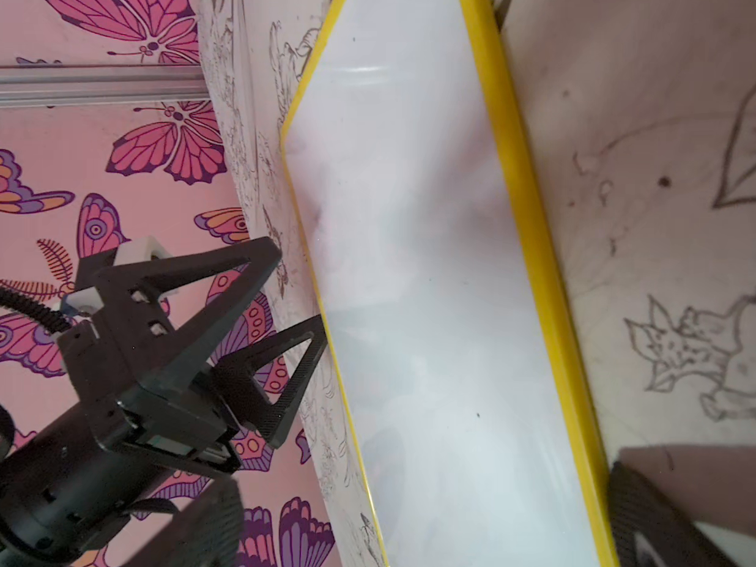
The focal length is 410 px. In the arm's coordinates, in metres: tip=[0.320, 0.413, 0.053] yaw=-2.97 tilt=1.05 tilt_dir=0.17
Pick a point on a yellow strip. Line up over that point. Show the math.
Yellow strip: at (563, 352)
Spot straight below the gripper: (550, 432)
Offset right in the picture ~ 0.000 m
Offset up in the picture ~ 0.026 m
Picture right, in the arm's axes = (cos(yaw), sin(yaw)) = (cos(-2.97), sin(-2.97)) = (-0.985, -0.171)
Picture up, in the arm's axes = (-sin(yaw), cos(yaw)) = (0.171, -0.985)
Move = offset right * picture right + offset up * picture up = 0.000 * (-0.985, -0.171) + 0.026 * (0.171, -0.985) = (0.004, -0.026) m
New position = tip + move = (0.320, 0.413) + (0.004, -0.026) = (0.324, 0.387) m
Length of the move = sqrt(0.004**2 + (-0.026)**2) = 0.026 m
Lined up to begin with (within 0.02 m)? 0.026 >= 0.02, so no
